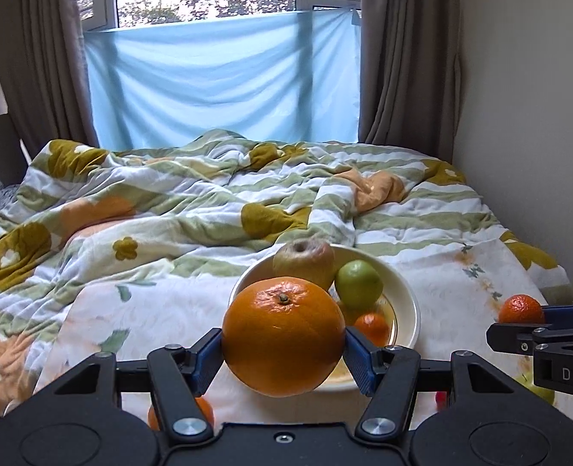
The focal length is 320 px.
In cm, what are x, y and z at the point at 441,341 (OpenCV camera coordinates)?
(17.0, 11.4, 30.4)

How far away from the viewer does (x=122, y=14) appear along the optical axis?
109.5cm

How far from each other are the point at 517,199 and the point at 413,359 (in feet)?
3.60

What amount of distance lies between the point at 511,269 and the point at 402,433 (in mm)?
443

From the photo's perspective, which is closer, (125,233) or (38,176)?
(125,233)

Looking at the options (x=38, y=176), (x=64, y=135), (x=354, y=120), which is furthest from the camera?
(x=354, y=120)

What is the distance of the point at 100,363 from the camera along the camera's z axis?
81 millimetres

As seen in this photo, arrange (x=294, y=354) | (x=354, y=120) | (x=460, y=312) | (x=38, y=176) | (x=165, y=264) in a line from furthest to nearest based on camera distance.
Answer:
(x=354, y=120) > (x=38, y=176) > (x=165, y=264) > (x=460, y=312) > (x=294, y=354)

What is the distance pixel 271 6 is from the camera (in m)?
1.18

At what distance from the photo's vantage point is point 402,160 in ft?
3.70

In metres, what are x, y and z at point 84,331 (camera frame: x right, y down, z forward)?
(-0.242, 0.113, 0.314)

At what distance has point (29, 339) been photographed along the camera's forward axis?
0.50 m

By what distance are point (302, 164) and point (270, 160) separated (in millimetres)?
125

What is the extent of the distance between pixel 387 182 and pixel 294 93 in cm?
72.9

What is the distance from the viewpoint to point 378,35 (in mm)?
1099

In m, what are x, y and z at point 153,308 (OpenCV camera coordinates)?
(-0.159, 0.088, 0.351)

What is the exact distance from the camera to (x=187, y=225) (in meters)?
0.75

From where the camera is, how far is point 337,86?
139.1 cm

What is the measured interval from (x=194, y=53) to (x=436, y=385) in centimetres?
151.1

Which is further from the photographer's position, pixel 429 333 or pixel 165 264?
pixel 165 264

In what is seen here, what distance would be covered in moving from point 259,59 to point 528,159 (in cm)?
114.9

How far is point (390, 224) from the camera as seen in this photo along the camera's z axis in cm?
82.6

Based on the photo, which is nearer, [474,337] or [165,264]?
[474,337]
